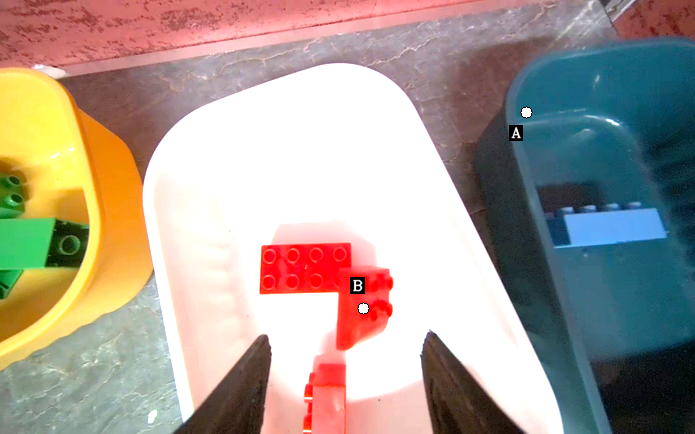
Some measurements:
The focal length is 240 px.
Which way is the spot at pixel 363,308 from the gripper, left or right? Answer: right
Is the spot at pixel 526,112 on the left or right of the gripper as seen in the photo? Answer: right
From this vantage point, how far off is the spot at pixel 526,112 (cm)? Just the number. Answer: 19.8
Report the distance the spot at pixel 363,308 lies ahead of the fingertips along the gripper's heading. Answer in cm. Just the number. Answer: 4.4
